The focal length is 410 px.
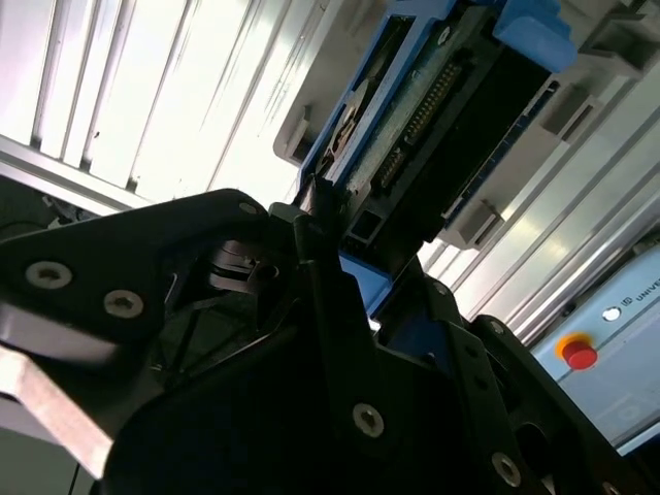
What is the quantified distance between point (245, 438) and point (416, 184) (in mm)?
78

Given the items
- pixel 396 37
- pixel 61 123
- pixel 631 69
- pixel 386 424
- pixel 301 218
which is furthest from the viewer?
pixel 61 123

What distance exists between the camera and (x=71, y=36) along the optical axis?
0.980 feet

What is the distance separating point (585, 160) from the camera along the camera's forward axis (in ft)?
1.16

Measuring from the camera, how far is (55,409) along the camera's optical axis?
0.06 meters

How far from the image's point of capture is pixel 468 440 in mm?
71

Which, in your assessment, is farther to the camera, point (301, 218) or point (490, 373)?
point (301, 218)

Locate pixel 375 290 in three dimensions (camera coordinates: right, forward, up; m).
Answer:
(0.014, 0.120, -0.013)

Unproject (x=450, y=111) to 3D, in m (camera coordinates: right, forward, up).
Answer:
(0.031, 0.105, 0.034)

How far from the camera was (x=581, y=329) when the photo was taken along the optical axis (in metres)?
0.41

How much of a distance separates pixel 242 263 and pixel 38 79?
31.7 centimetres

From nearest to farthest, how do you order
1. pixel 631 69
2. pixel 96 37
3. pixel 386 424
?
pixel 386 424, pixel 631 69, pixel 96 37

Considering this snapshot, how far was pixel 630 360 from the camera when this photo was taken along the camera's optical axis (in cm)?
43.6

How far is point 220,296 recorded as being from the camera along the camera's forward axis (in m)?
0.10

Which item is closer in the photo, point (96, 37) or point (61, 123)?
point (96, 37)

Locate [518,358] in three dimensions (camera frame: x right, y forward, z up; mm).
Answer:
(50, 107, -30)

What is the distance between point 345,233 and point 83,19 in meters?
0.30

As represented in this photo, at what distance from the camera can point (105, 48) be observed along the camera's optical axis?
303 mm

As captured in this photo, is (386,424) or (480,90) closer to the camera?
(386,424)

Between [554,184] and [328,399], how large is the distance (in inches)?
14.59

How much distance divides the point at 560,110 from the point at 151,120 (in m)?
0.33

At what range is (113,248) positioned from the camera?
7.7 cm
